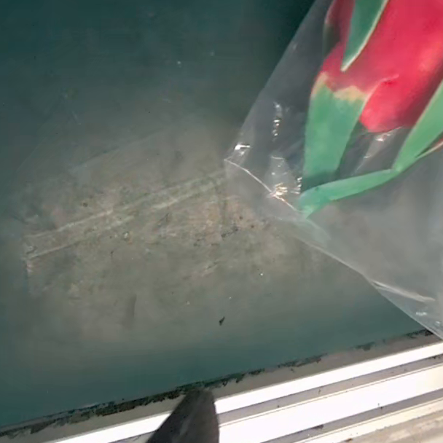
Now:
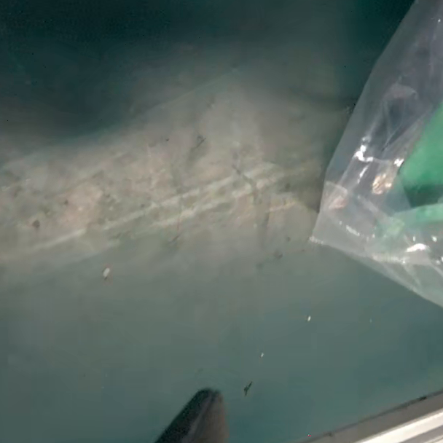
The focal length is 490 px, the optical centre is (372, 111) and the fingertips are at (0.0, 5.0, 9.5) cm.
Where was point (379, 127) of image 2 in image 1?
[283, 135]
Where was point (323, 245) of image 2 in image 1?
[266, 223]
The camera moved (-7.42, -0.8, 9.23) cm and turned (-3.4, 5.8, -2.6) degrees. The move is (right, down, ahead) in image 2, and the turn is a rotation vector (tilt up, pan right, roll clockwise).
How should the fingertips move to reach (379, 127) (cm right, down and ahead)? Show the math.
Same point in image 1: (283, 135)
Lens distortion: small
Corrected for the turn = (283, 135) rotated by (3.4, -5.8, 2.6) degrees = (230, 101)
Parallax in x = 230 - 379 = -149 px
Pixels from centre = 230 - 372 = -142 px
Depth = (focal length · move right - pixels from centre · move ahead) / parallax = (490 · (-7.42) - (-142) · 9.23) / (-149) = (-3635.8 - (-1310.66)) / (-149) = -2325.14 / (-149) = 15.6 cm
Right of the camera = (x - centre x) · depth / focal length = (379 - 372) · 15.6 / 490 = 0.2 cm
Down from the camera = (y - centre y) · depth / focal length = (127 - 111) · 15.6 / 490 = 0.5 cm
Offset = (right, down, depth) - fingertips = (0.2, 0.5, 15.6) - (0.0, 5.0, 9.5) = (0.2, -4.5, 6.1) cm
Between the fingers? no
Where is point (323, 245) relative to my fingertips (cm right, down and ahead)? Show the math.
Same point in image 1: (266, 223)
Lens distortion: small
Corrected for the turn = (266, 223) rotated by (3.4, -5.8, 2.6) degrees = (210, 189)
Parallax in x = 210 - 323 = -113 px
Pixels from centre = 210 - 372 = -162 px
Depth = (focal length · move right - pixels from centre · move ahead) / parallax = (490 · (-7.42) - (-162) · 9.23) / (-113) = (-3635.8 - (-1495.26)) / (-113) = -2140.54 / (-113) = 18.9 cm
Right of the camera ≈ -1.9 cm
Down from the camera ≈ 4.8 cm
Offset = (right, down, depth) - fingertips = (-1.9, 4.8, 18.9) - (0.0, 5.0, 9.5) = (-1.9, -0.2, 9.4) cm
Between the fingers? no
